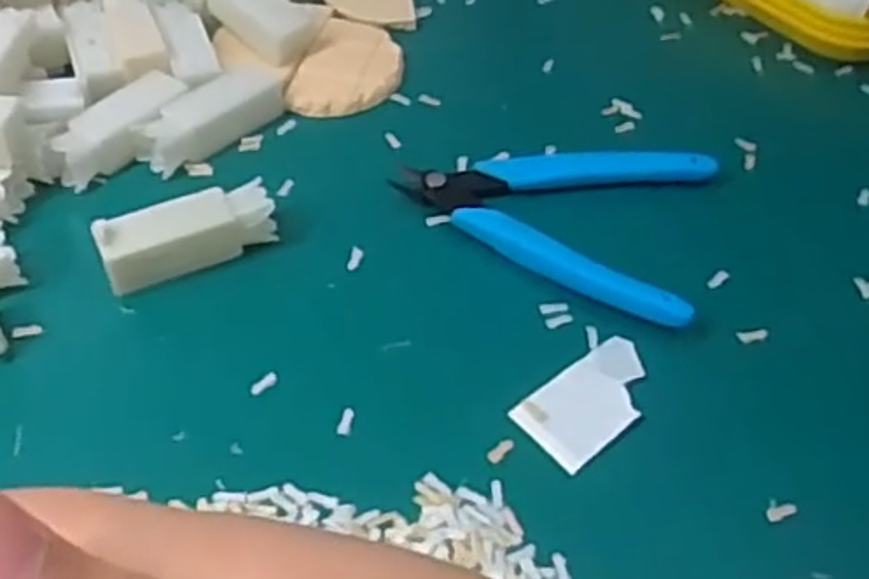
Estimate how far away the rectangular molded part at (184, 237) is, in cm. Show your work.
Endpoints: (101, 261), (274, 204)
True size ~ 6.5 cm
Size in the image = sqrt((274 - 101)**2 + (261 - 204)**2) = 182 px
Focal length ~ 1000 px
Distance from the camera = focal length * true size / size in the image = 1000 * 6.5 / 182 = 35.7 cm
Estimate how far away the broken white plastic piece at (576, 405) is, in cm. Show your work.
Endpoints: (530, 438), (635, 347)
True size ~ 4.4 cm
Size in the image = sqrt((635 - 530)**2 + (438 - 347)**2) = 139 px
Distance from the camera = focal length * true size / size in the image = 1000 * 4.4 / 139 = 31.7 cm
